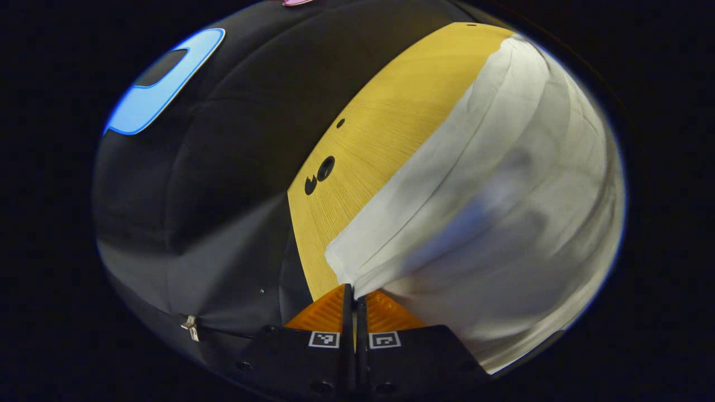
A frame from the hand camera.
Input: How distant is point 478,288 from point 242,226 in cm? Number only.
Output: 50.5
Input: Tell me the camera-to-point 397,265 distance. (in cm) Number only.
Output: 13.0
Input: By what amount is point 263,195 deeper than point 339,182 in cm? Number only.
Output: 15.1
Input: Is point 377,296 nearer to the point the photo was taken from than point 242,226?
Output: Yes
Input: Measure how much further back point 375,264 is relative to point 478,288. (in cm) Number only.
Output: 6.5
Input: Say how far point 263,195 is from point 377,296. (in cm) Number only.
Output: 42.1
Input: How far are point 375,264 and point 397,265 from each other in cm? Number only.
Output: 2.5
